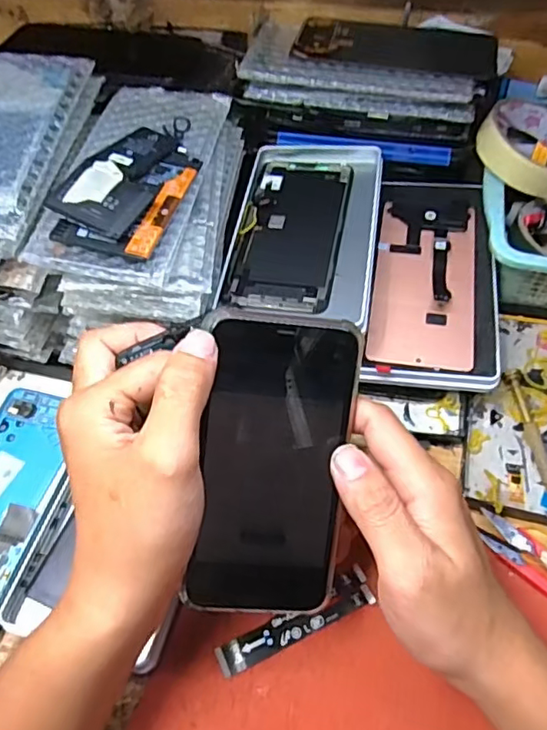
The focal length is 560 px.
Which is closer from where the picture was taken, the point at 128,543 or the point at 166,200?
the point at 128,543

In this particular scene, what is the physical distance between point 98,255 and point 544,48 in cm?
37.9

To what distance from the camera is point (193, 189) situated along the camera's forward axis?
1.209ft

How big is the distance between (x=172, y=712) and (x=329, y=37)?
467 mm

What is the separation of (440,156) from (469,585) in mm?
324

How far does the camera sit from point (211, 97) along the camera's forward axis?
0.410 meters

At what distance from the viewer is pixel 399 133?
44.0 centimetres

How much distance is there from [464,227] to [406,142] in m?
0.081

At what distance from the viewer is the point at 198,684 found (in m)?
0.318

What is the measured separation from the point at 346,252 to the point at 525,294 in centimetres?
14.9

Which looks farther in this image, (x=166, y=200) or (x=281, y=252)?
(x=281, y=252)

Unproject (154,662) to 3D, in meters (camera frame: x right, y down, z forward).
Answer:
(-0.068, 0.171, 0.324)

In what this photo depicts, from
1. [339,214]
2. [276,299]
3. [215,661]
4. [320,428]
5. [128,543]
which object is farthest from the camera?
[339,214]

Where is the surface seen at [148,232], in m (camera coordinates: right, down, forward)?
(-0.075, -0.079, 0.339)

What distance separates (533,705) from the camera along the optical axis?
0.237 metres

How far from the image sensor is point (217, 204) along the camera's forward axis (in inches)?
15.13

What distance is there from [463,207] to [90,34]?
0.350 metres

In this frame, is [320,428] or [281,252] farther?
[281,252]

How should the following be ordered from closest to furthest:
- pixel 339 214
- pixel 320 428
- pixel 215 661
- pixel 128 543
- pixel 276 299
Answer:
pixel 128 543
pixel 320 428
pixel 215 661
pixel 276 299
pixel 339 214

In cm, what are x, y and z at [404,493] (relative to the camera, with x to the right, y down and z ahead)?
(6.1, 6.0, 26.4)

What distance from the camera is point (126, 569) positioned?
231mm

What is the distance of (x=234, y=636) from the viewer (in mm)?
330

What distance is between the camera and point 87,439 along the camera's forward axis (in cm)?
24.3
